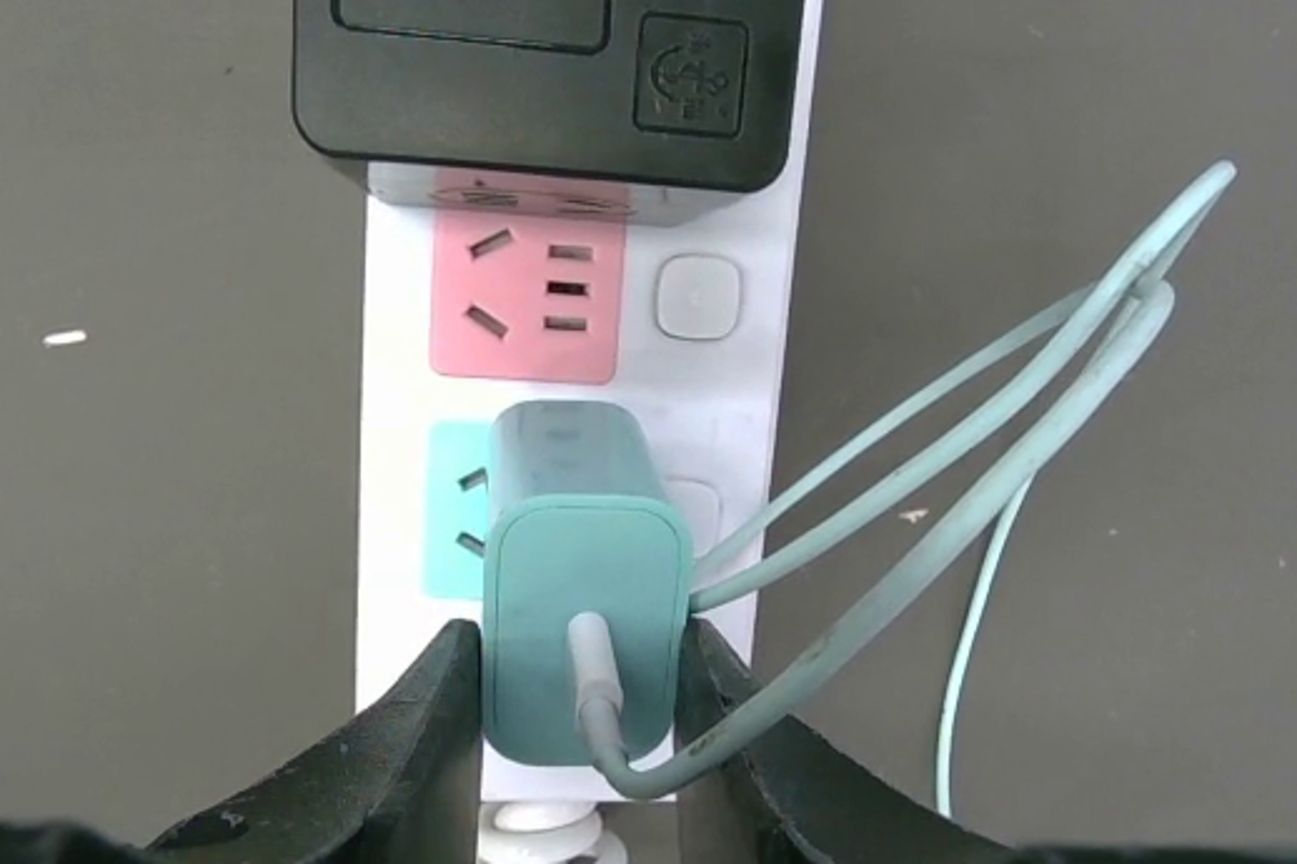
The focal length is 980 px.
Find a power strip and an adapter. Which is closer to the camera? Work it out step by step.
Power strip: at (684, 346), depth ≈ 18.1 cm
Adapter: at (584, 539), depth ≈ 12.9 cm
Depths: 12.9 < 18.1
Answer: adapter
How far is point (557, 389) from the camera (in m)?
0.180
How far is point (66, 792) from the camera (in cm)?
21.6
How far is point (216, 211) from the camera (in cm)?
19.4
